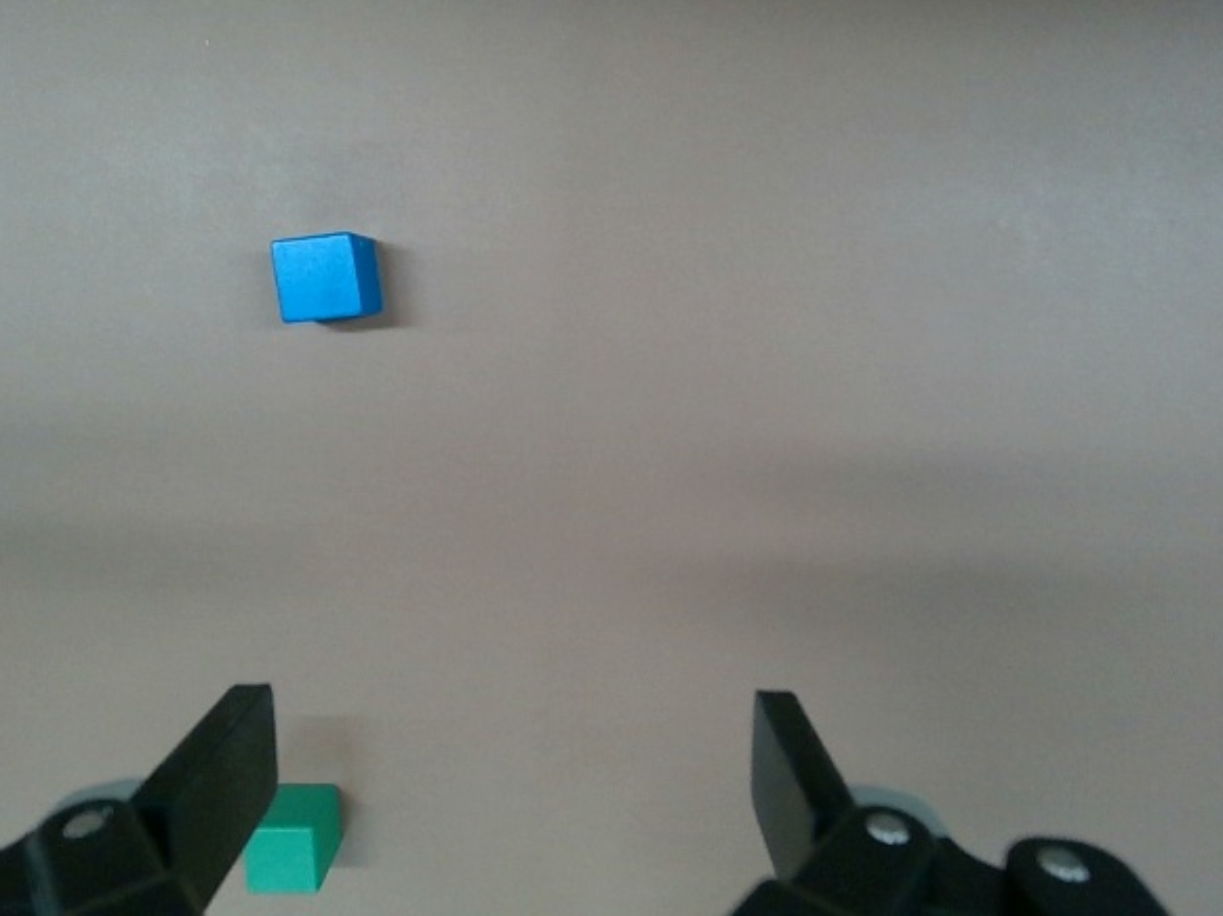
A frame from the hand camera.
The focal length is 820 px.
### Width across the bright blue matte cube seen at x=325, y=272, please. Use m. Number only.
0.060

